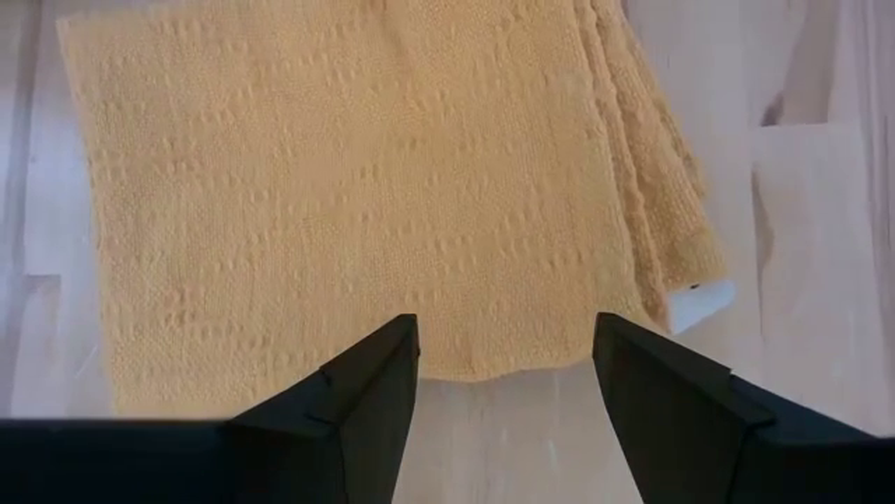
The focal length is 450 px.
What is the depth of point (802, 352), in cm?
18.5
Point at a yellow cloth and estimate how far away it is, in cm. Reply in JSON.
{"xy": [374, 158], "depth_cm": 21.7}
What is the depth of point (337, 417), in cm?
6.0
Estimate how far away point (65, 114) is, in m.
0.26
